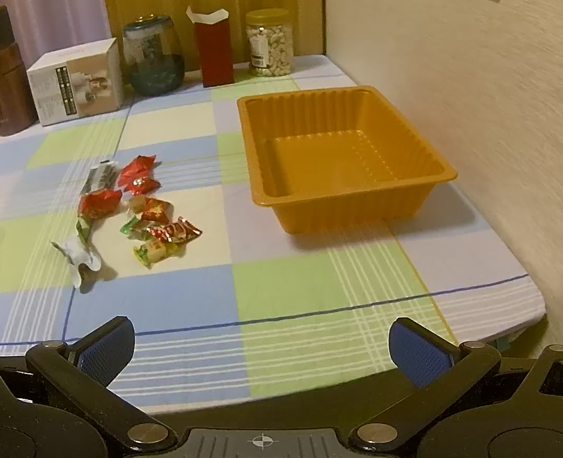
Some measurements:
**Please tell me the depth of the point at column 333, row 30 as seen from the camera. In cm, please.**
83

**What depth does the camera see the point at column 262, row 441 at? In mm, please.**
56

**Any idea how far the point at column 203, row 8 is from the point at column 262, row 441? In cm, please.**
92

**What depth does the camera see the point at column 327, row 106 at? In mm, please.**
575

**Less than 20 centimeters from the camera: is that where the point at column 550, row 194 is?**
no

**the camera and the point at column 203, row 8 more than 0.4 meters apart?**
yes

